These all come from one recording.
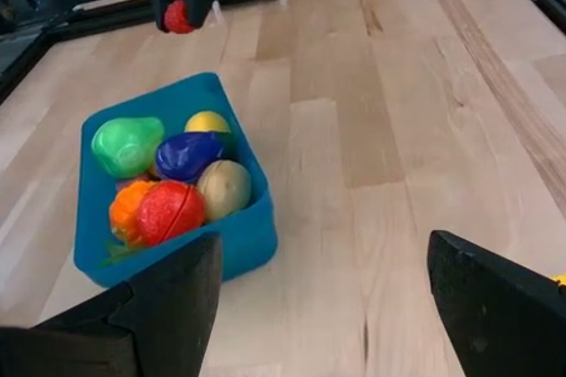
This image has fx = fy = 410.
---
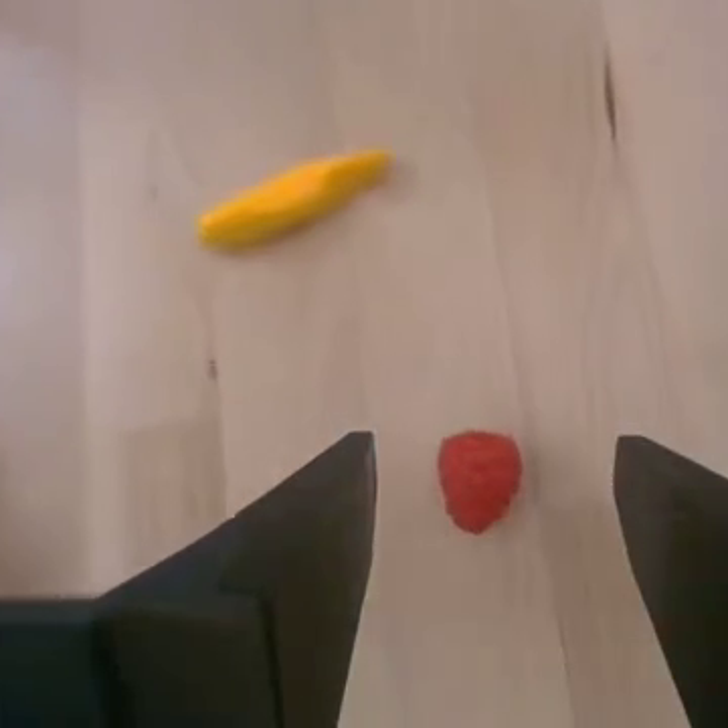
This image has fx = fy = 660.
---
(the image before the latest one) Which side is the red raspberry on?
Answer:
left
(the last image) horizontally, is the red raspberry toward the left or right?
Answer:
right
